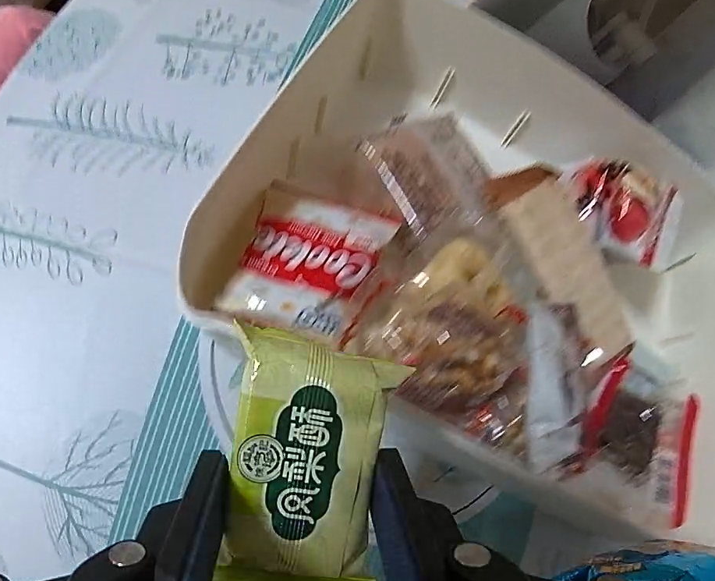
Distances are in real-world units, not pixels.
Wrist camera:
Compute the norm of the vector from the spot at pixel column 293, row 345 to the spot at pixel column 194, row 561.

5.3 cm.

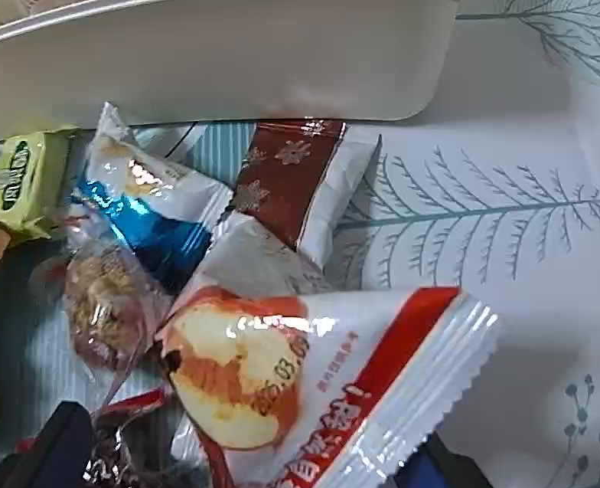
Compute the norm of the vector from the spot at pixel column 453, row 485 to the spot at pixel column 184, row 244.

12.9 cm.

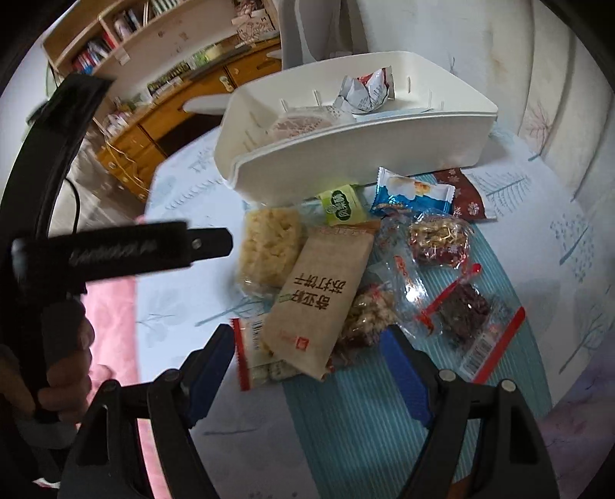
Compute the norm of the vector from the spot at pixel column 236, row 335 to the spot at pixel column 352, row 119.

30.6 cm.

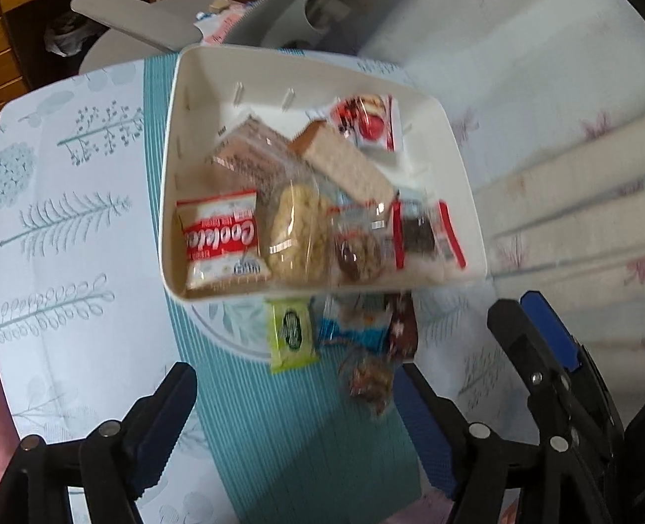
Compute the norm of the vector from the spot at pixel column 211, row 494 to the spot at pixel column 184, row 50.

43.0 cm.

